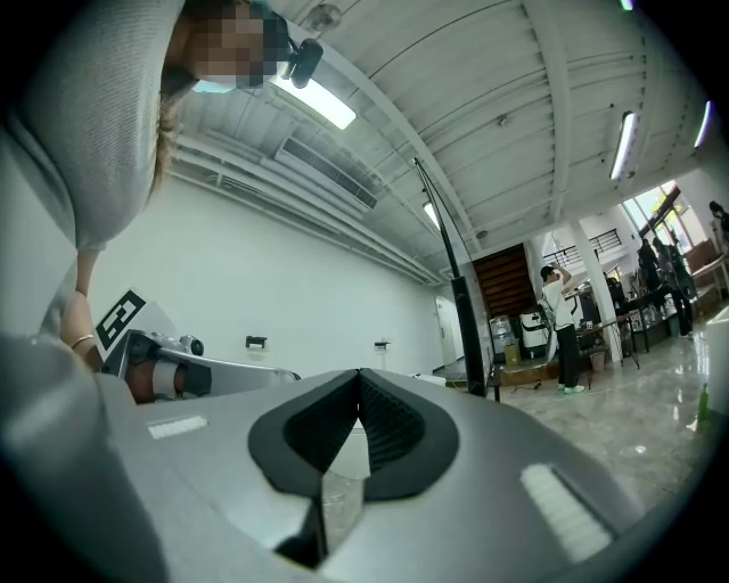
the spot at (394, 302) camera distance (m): 3.08
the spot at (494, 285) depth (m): 3.72
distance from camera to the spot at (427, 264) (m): 3.81
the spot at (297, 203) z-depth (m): 1.73
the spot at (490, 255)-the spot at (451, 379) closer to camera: spot at (451, 379)
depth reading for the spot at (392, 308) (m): 2.97
